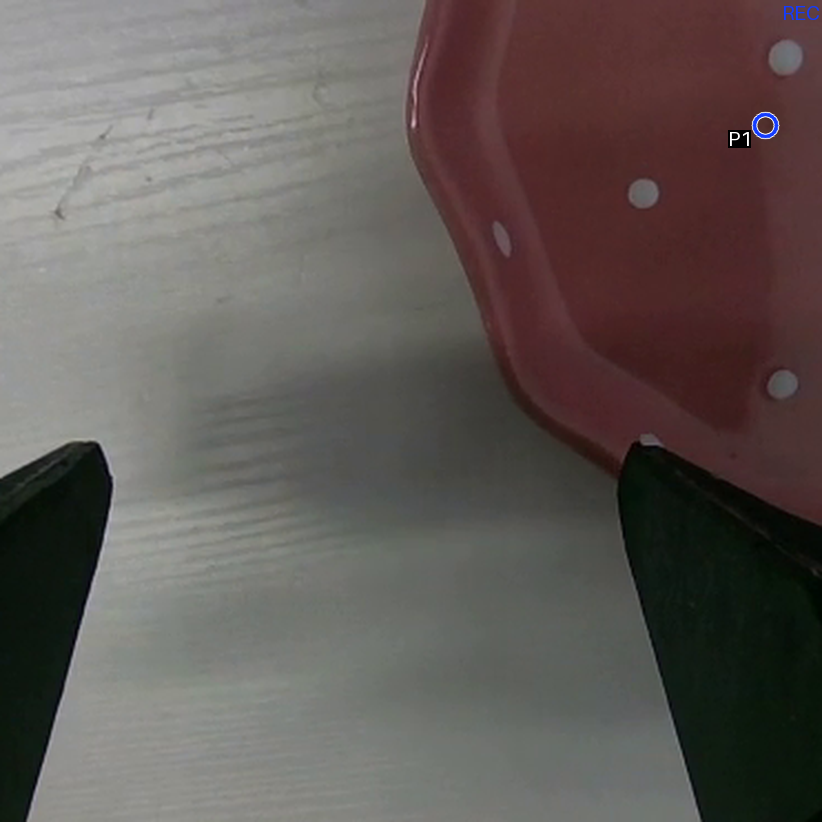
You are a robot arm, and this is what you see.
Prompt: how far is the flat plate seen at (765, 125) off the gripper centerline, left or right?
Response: 74 mm right or so.

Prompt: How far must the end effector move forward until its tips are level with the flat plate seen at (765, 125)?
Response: 52 mm or so.

